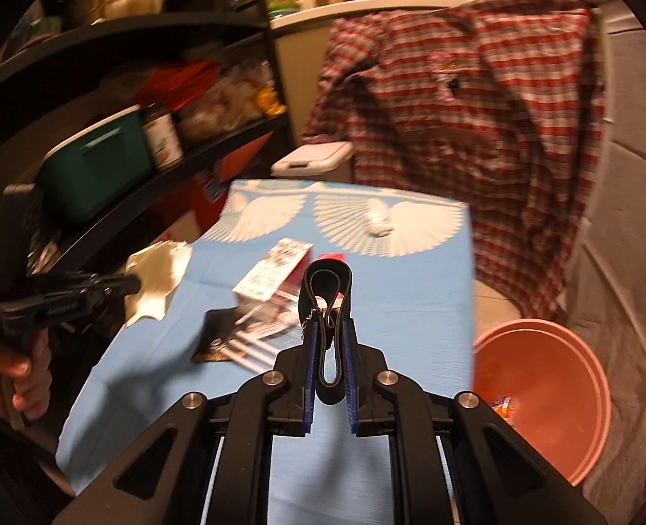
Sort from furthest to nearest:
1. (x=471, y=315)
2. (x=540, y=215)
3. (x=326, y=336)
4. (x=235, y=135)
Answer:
(x=235, y=135) > (x=540, y=215) > (x=471, y=315) > (x=326, y=336)

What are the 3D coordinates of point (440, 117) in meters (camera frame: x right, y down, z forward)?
(0.305, -0.381, 0.562)

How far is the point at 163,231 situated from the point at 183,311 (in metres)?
0.290

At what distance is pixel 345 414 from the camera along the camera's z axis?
7.85 inches

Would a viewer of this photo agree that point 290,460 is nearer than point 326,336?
No

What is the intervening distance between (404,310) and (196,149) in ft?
1.944

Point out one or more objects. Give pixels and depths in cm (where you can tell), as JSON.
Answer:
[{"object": "black strap", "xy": [327, 309], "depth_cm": 12.9}, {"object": "orange bin", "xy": [543, 391]}]

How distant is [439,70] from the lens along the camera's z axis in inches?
18.75

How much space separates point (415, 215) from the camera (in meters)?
0.429

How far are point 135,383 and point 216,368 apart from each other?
0.126m

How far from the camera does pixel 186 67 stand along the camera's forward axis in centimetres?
44.9

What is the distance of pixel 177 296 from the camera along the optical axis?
36.0 centimetres

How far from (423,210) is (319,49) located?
2.075ft

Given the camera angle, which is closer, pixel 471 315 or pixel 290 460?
pixel 290 460

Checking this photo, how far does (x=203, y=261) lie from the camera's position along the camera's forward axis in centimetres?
40.8

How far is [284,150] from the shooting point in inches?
34.84

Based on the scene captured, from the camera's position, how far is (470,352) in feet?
0.712

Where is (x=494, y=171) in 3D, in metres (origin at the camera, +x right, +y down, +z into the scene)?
(0.396, -0.212, 0.491)
